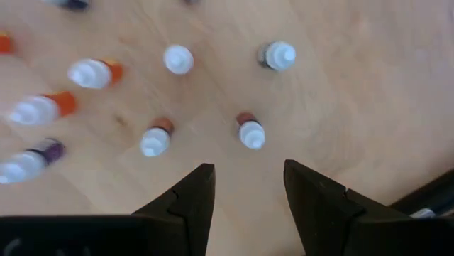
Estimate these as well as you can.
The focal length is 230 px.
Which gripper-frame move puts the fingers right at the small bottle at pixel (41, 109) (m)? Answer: Left by 0.132 metres; up by 0.016 metres; forward by 0.046 metres.
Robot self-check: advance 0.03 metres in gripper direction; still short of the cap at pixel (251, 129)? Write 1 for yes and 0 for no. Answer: 1
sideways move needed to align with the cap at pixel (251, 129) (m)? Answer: Right by 0.006 metres.
